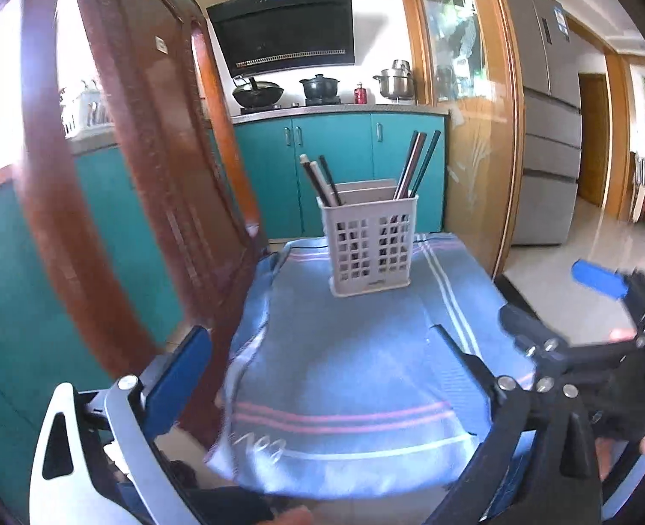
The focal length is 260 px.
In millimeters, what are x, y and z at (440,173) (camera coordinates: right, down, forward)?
(687, -506, 1355)

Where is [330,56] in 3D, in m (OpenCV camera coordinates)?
(0.067, -1.390, 1.389)

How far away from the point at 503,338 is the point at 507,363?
0.146 ft

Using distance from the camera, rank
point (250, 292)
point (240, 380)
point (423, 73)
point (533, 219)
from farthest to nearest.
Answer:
point (423, 73) → point (533, 219) → point (250, 292) → point (240, 380)

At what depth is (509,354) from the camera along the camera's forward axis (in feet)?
0.855

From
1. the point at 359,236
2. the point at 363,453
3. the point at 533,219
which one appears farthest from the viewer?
the point at 533,219

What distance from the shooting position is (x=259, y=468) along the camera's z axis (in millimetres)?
186

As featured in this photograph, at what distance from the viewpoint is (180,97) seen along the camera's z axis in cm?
24.8

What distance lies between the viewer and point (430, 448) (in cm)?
19.5

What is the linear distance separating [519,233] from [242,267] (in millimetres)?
1663

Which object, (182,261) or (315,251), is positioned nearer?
(182,261)

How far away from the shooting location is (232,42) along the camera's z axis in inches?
47.85

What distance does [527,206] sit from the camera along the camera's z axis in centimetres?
121.8

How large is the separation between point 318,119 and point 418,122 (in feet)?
1.786

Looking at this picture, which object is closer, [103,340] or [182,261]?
[103,340]

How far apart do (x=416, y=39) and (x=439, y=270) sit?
6.043 ft

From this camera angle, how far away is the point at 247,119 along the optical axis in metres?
1.234

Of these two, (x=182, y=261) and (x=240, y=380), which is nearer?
(x=182, y=261)

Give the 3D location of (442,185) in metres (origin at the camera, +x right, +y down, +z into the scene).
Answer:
(0.708, -0.444, 1.392)

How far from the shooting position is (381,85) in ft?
4.808

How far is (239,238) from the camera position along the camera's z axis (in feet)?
1.257

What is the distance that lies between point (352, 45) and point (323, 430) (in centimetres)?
195.4

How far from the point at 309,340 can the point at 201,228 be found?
200 mm
